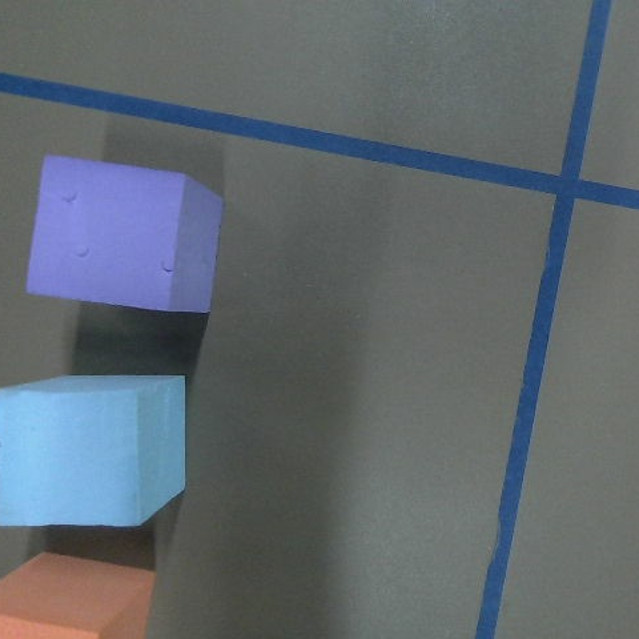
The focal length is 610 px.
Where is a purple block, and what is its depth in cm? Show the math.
Position in the image: (124, 233)
Edges: (117, 304), (135, 167)
Size in pixels = √((135 - 117)² + (304 - 167)²) = 138 px
Actual size ≈ 6.0 cm
Depth = focal length × actual size / size in pixels = 610 × 6.0 / 138 = 26.5 cm
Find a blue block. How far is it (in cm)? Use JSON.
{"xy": [91, 446], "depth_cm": 25.6}
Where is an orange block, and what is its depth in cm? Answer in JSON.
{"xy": [56, 598], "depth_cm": 27.6}
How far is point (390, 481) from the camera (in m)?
0.331
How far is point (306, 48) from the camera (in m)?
0.327
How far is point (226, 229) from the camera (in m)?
0.327
